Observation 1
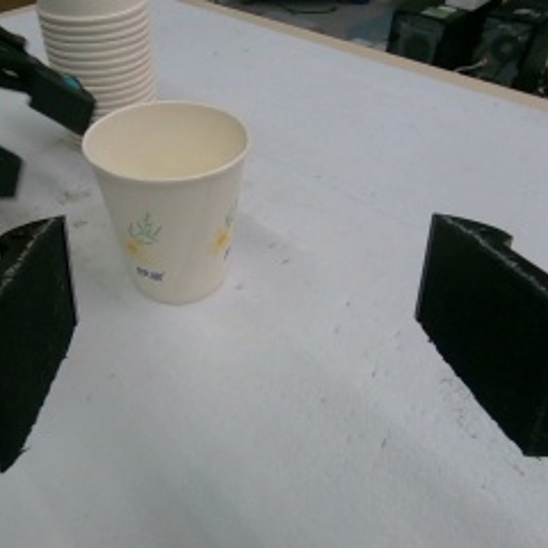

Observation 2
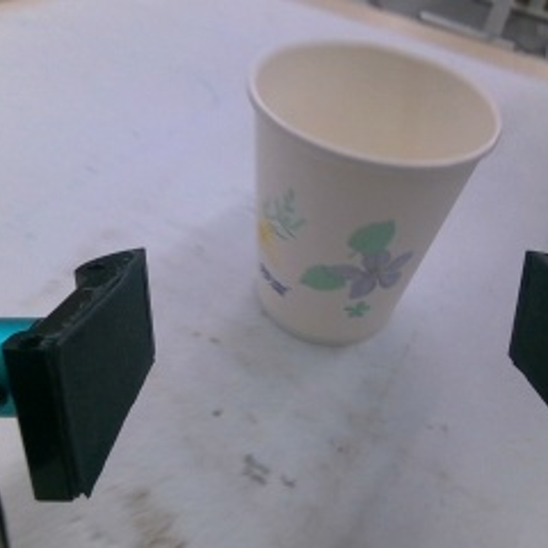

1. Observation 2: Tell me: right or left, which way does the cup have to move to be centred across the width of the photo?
left
